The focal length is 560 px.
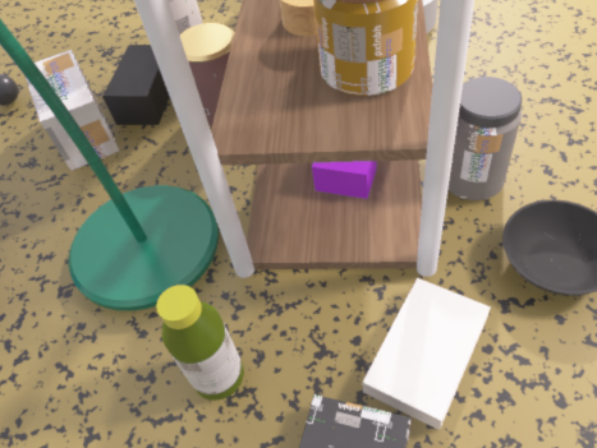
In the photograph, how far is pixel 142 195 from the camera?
645 millimetres

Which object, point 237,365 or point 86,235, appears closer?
point 237,365

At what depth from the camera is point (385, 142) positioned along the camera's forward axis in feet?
1.450

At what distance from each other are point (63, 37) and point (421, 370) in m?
0.770

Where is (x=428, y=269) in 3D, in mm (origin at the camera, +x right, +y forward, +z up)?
(128, 547, -45)

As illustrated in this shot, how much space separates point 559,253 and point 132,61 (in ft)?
1.894

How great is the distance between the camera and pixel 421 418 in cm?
46.5

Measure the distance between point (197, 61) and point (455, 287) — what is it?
14.92 inches

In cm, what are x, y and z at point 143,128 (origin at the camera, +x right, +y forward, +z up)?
(-20.3, 74.6, 12.6)

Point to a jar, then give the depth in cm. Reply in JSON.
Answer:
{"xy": [366, 29], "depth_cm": 42.2}

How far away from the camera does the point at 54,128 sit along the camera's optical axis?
26.01 inches

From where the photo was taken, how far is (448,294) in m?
0.515

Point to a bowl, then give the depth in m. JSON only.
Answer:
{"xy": [564, 248], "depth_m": 0.553}

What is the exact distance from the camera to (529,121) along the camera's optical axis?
2.206ft

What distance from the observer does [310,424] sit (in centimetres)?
45.5

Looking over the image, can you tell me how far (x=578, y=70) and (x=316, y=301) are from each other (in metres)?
0.472

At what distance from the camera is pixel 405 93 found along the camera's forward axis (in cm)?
47.5
